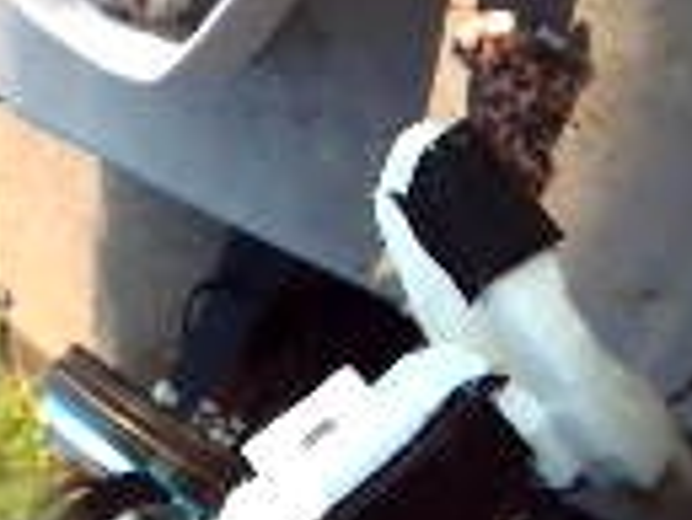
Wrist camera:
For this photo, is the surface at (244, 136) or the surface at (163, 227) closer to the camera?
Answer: Pretty sure it's the surface at (244, 136).
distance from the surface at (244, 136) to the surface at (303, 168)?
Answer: Looks like 6.6 centimetres.
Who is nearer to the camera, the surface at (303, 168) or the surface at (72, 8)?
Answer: The surface at (72, 8), it seems.
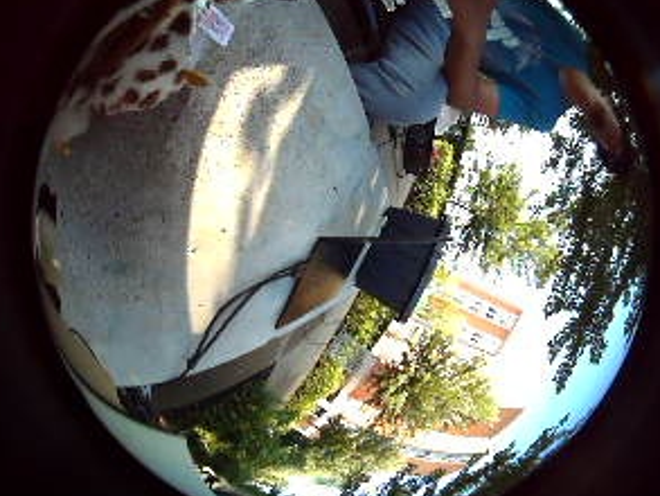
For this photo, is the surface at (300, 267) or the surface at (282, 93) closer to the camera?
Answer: Pretty sure it's the surface at (282, 93).
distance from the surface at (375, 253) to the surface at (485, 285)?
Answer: Looks like 601.1 centimetres.
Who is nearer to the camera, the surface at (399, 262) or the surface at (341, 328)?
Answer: The surface at (399, 262), it seems.
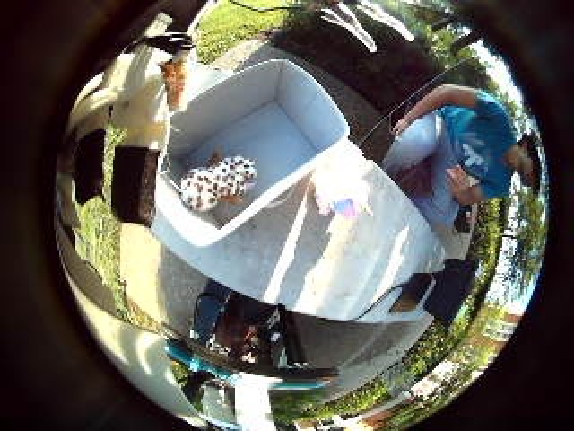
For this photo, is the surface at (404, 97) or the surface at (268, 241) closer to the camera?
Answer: Pretty sure it's the surface at (268, 241).
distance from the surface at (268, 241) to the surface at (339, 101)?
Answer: Looks like 120.1 centimetres.
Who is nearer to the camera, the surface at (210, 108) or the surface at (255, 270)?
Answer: The surface at (210, 108), it seems.
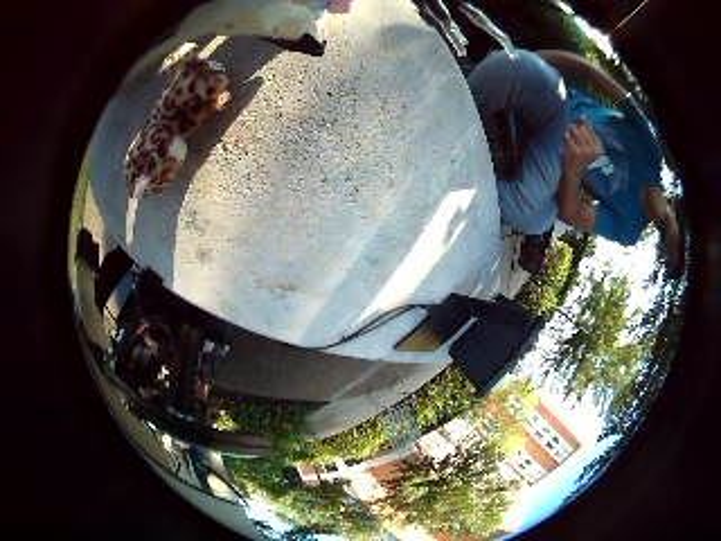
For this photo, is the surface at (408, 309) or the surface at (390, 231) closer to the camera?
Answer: Pretty sure it's the surface at (390, 231).
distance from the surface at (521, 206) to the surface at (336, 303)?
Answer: Looks like 55.5 centimetres.
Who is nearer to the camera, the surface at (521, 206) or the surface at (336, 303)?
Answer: The surface at (336, 303), it seems.
